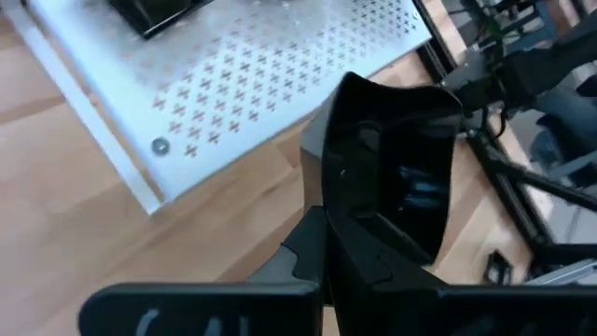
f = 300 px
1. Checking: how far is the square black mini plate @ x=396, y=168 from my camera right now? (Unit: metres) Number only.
0.153
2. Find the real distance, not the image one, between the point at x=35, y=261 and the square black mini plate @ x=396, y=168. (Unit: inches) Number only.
11.3
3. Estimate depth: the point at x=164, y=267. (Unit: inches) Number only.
11.3
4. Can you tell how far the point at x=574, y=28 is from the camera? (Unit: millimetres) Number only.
426
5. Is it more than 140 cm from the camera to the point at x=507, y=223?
no
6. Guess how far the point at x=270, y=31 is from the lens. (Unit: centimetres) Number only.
21.7
